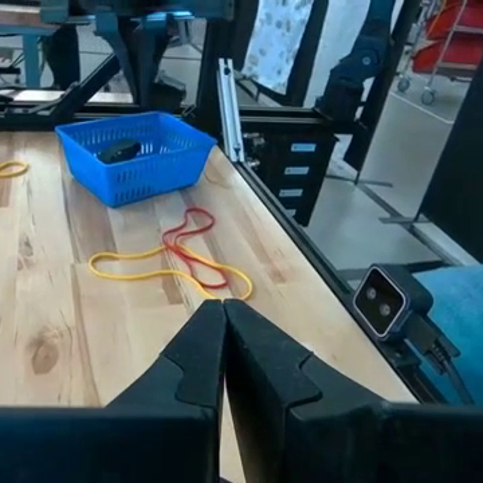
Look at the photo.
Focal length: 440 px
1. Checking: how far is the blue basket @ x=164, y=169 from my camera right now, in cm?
47.5
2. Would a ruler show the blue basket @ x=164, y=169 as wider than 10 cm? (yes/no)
Yes
